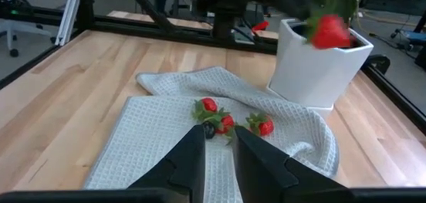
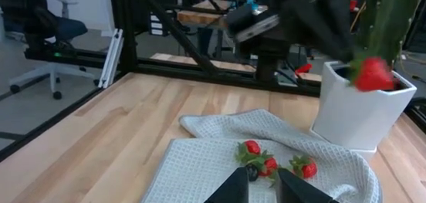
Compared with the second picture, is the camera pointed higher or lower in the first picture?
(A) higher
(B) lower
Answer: (B)
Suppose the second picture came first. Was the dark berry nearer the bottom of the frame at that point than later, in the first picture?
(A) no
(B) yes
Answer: (B)
